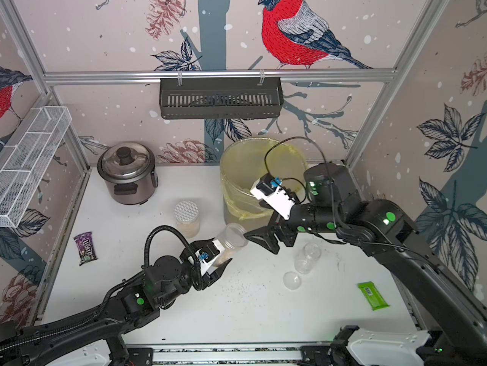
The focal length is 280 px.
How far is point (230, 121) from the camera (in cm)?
113.0
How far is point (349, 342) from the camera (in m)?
0.635
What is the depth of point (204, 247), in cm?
58.7
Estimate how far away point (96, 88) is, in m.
1.012
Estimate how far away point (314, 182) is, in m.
0.474
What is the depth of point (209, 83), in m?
0.941
